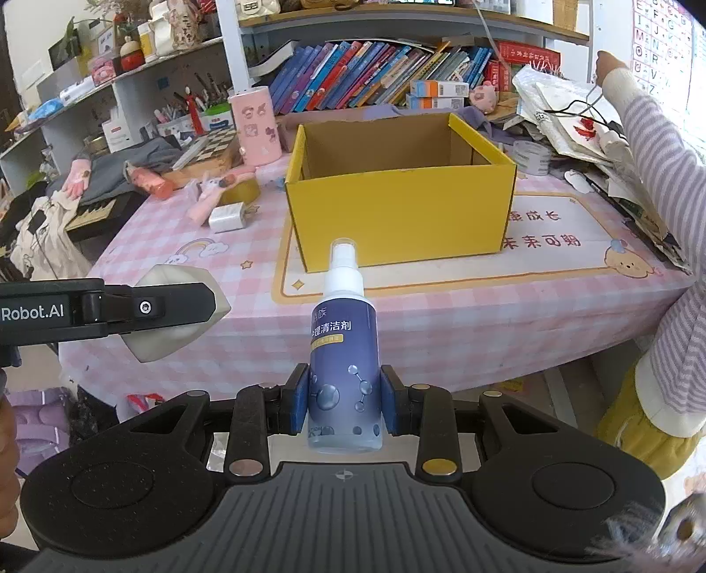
1. From the camera's point of view, is the spot at pixel (465, 63) or the spot at pixel (181, 109) farther away?
spot at pixel (181, 109)
2. The spot at pixel (462, 22) is how far from the camera, in centimeters? A rough figure will do.
59
3. Is the spot at pixel (278, 153) or is the spot at pixel (313, 42) the farther one from the camera?
spot at pixel (313, 42)
4. For this image, is the spot at pixel (65, 204) less than 30 cm away from the camera?
No
